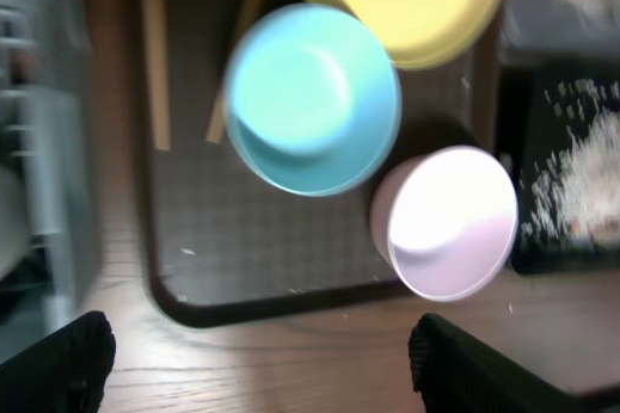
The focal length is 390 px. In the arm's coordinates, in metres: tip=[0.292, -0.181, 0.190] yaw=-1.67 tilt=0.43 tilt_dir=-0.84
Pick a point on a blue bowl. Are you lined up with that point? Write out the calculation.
Blue bowl: at (314, 97)
Going straight down, the gripper lands at: (176, 206)
Error right in the picture ≈ 0.103 m
Error up in the picture ≈ 0.082 m
Picture right, in the arm's axes = (cos(yaw), sin(yaw)) = (cos(-1.67), sin(-1.67)) = (-0.099, -0.995)
Picture up, in the arm's axes = (-sin(yaw), cos(yaw)) = (0.995, -0.099)
Move = error right · picture right + error up · picture up = 0.103 · (-0.099, -0.995) + 0.082 · (0.995, -0.099) = (0.071, -0.111) m
Goal = tip + move = (0.292, -0.181) + (0.071, -0.111) = (0.363, -0.292) m
Distance to move = √(0.071² + (-0.111)²) = 0.132 m
Lined up (within 0.02 m)? 0.132 ≥ 0.02, so no
